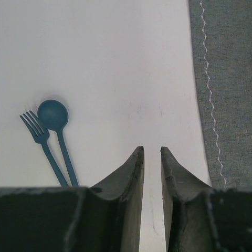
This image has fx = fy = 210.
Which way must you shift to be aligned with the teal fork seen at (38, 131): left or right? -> Left!
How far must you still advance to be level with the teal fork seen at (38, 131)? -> The teal fork seen at (38, 131): 10.4 cm.
